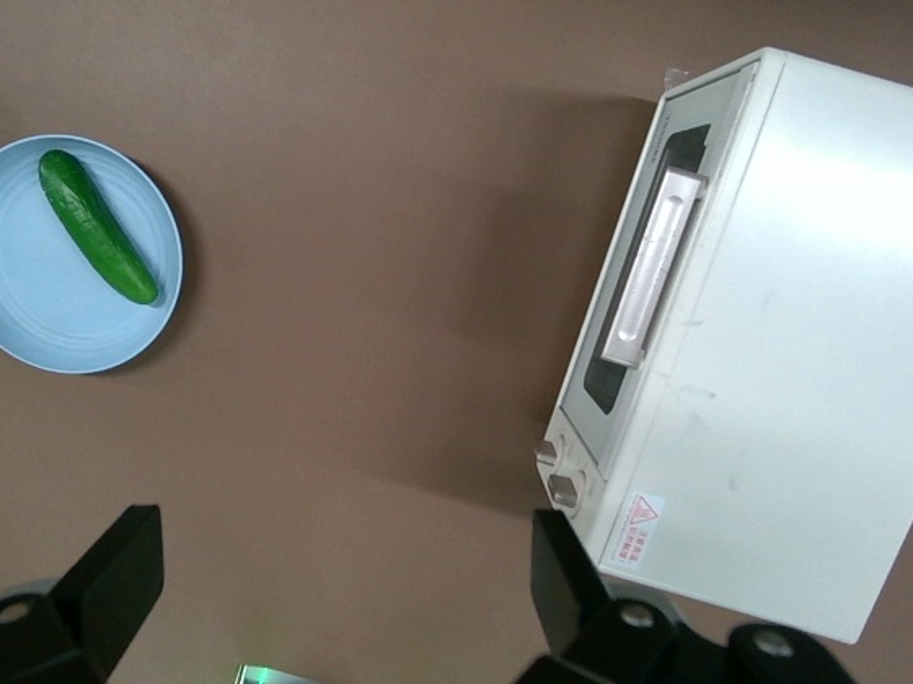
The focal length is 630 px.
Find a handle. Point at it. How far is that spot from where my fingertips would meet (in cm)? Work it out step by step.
Where the fingertips would meet: at (359, 509), depth ~ 15.5 cm
Handle: at (679, 194), depth ~ 40.3 cm
Ahead = object depth - fingertip depth = 40.3 - 15.5 = 24.8 cm
Right of the fingertips ~ 19.0 cm
Down from the fingertips ~ -11.8 cm
Distance = sqrt(ahead**2 + right**2 + down**2) = sqrt(24.8**2 + 19.0**2 + (-11.8)**2) = 33.4 cm
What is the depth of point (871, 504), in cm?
41.3
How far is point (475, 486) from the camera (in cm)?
64.2
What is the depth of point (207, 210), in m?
0.607
